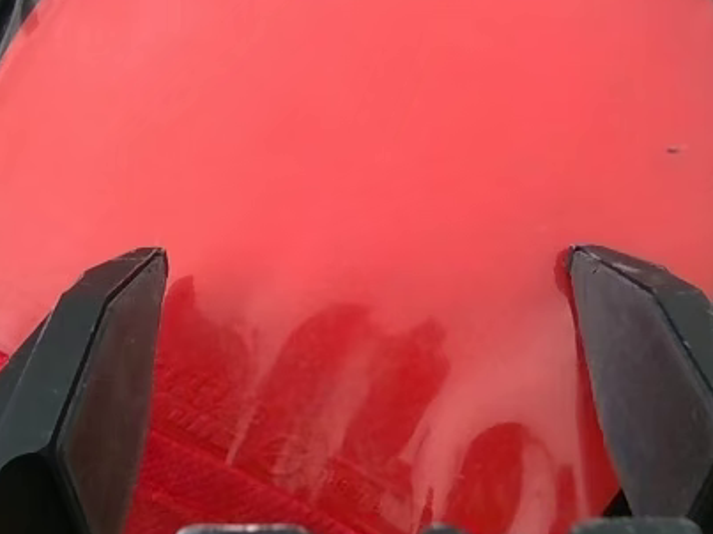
distance from camera to the red-faced ping-pong paddle @ column 358, row 126? Answer in centimetres. Reply in plain English.
About 13.5 cm.
which is deeper the spot at pixel column 699, row 329 or the spot at pixel column 519, row 34
Reply in plain English.
The spot at pixel column 519, row 34 is further away.
How far away from the viewer does the spot at pixel column 223, row 441 sit? Answer in centimetres. Reply in plain English.
12.4 cm or so.
